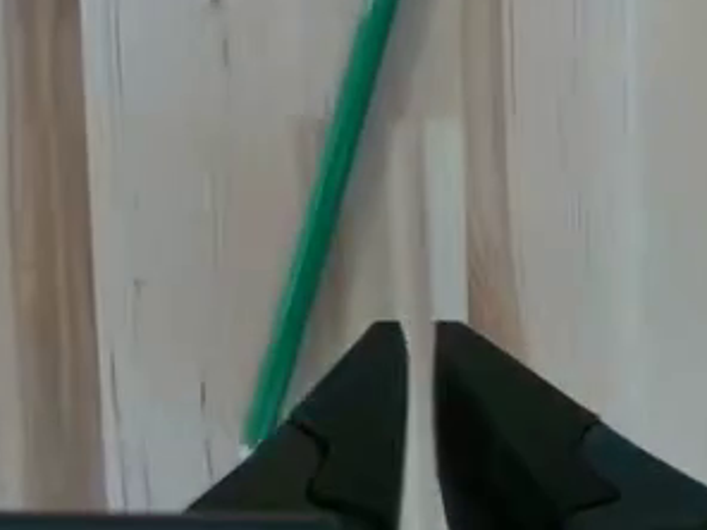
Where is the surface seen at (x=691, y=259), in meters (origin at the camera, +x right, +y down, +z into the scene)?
(0.085, -0.002, 0.193)

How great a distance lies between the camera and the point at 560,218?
0.189 meters

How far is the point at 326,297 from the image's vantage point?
0.608ft

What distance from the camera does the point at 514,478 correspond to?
0.068 meters

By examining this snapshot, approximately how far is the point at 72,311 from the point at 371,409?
0.122 m

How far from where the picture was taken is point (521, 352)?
192 millimetres

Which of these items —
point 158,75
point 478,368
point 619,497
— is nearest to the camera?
point 619,497

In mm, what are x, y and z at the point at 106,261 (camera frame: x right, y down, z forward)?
(-57, -1, 179)

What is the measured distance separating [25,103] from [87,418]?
0.243 ft

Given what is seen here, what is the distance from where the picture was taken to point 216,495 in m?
0.062

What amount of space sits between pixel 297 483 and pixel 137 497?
0.137m

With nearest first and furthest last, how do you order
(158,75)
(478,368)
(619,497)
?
(619,497), (478,368), (158,75)

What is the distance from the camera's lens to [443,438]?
92 mm

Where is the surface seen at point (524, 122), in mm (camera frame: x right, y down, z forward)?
(41, -34, 185)

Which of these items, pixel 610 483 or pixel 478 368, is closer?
pixel 610 483

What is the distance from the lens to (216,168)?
179 mm

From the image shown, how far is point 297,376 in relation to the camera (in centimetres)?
18.7

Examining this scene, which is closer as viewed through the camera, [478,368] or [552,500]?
[552,500]

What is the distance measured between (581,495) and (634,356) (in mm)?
143

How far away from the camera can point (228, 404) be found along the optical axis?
0.186 m

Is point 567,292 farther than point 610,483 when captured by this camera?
Yes

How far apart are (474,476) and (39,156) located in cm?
13.5

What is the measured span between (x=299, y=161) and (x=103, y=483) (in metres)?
0.089
